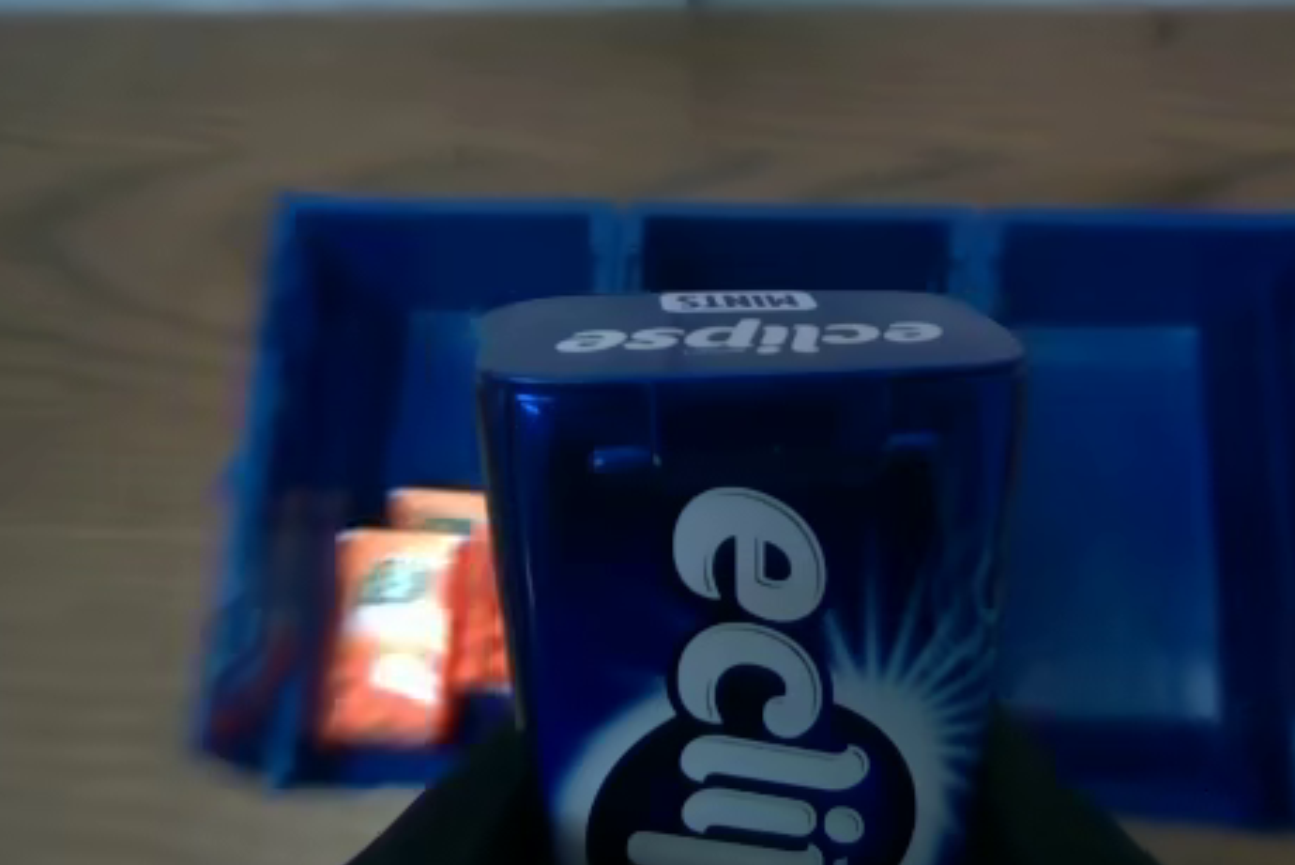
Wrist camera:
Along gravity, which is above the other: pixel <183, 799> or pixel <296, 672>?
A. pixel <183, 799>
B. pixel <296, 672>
B.
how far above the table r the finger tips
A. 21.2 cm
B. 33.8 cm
A.
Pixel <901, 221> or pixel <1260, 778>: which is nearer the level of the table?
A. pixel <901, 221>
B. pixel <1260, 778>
B.
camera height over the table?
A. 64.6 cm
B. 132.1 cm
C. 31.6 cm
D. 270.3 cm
C.
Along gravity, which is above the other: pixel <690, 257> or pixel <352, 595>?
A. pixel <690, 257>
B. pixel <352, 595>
A.
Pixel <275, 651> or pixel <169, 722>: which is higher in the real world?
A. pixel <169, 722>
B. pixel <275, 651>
B.
